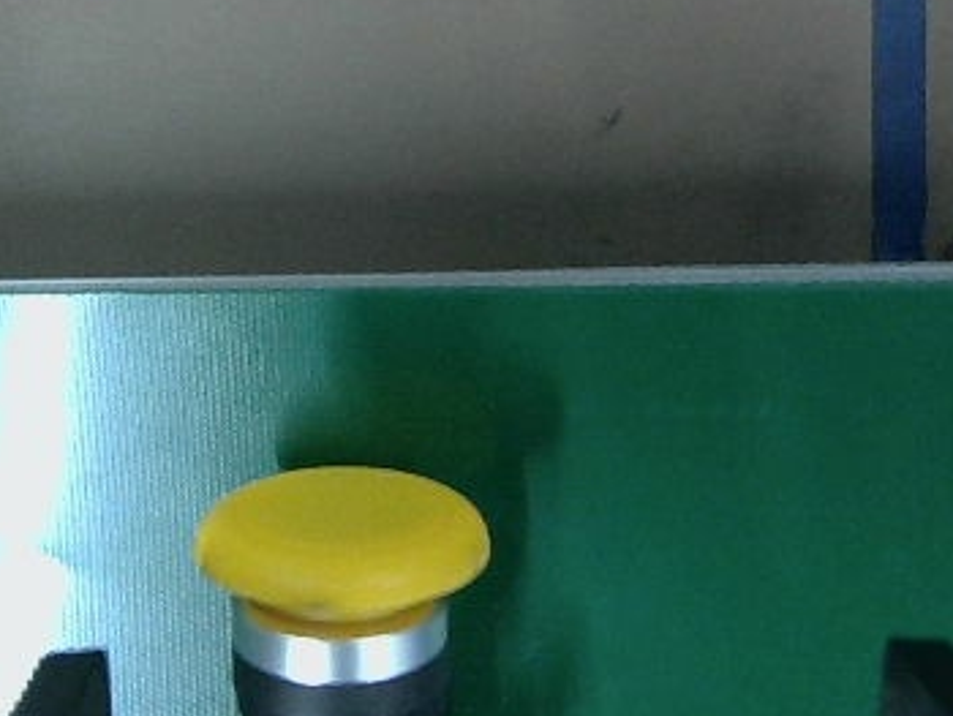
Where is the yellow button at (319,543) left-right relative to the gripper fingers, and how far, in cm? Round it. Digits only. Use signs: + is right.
-2

